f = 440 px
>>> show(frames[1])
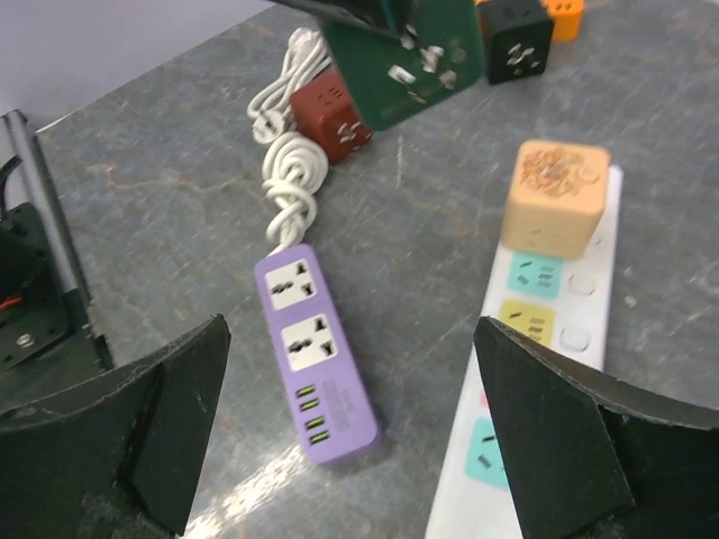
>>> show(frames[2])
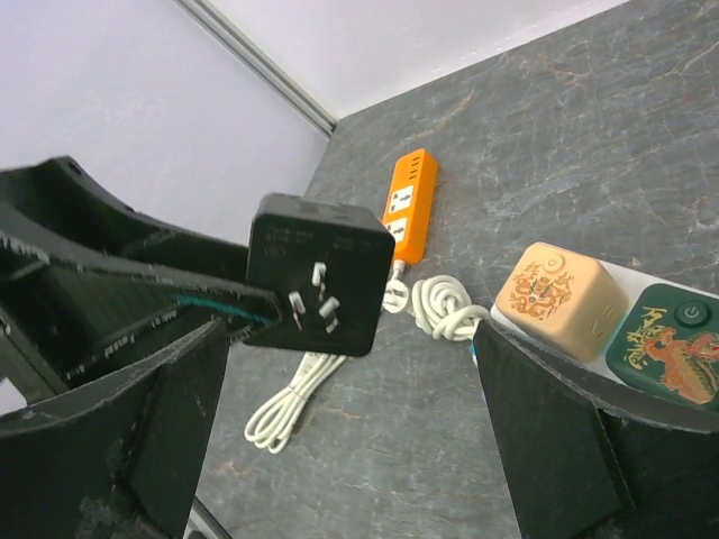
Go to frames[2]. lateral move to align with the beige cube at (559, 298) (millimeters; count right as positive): +129
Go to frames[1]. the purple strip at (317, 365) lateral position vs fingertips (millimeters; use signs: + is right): -25
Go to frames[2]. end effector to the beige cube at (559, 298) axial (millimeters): 83
